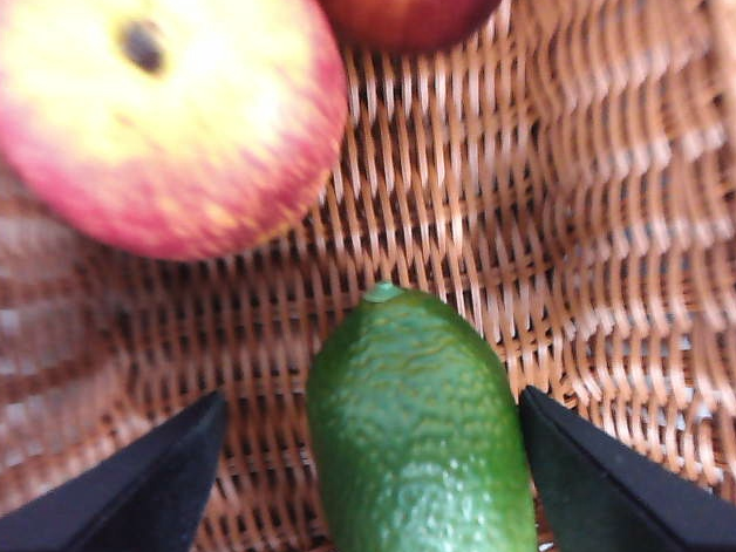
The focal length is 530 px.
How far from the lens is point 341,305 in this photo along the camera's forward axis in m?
0.163

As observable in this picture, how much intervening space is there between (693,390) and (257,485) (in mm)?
124

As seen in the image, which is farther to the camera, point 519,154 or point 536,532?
point 519,154

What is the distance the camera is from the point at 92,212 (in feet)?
0.323

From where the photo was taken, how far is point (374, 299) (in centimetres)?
12.9

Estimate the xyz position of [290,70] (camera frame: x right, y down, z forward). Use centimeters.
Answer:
(-1.4, -3.7, 9.7)

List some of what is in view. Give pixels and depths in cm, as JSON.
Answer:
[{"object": "red-yellow apple", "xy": [168, 111], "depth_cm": 9.2}, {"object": "avocado", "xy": [418, 434], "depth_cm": 10.6}, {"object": "wicker basket", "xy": [600, 229], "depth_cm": 14.9}]

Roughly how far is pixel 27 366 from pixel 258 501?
0.248 ft

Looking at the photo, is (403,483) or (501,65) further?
(501,65)

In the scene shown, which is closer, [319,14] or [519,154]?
[319,14]

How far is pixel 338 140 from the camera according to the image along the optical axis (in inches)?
4.69

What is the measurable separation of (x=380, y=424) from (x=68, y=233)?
0.099m

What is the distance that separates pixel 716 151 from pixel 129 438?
0.169 meters

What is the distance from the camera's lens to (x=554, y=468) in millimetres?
102

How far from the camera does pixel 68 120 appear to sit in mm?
91

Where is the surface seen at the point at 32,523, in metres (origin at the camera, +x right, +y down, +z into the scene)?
(-0.046, 0.034, 0.073)

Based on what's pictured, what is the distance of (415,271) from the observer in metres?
0.164

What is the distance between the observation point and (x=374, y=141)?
0.529ft
